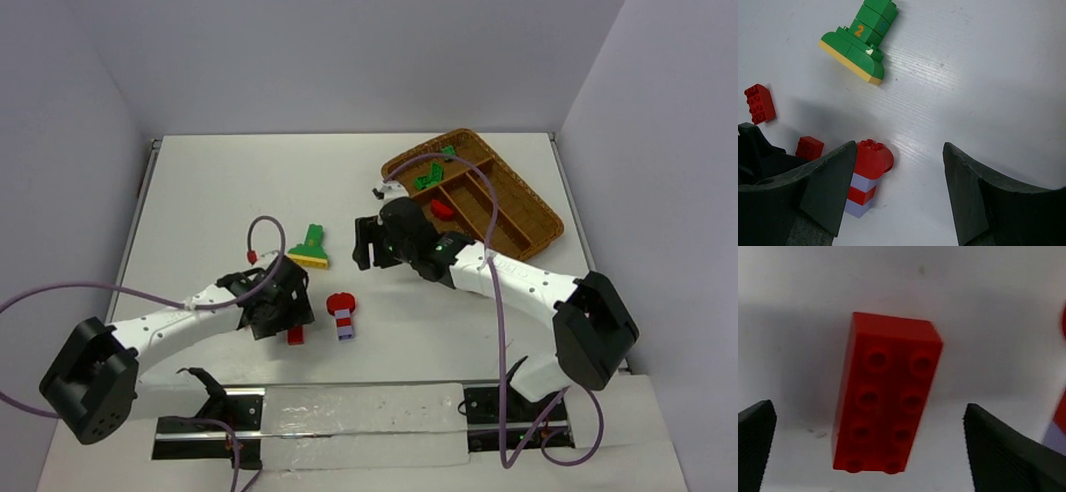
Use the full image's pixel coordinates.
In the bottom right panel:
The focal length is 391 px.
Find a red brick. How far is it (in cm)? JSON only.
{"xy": [886, 391], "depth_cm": 14.1}
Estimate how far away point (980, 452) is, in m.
0.122
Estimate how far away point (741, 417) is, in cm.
12.2
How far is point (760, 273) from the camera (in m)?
0.132
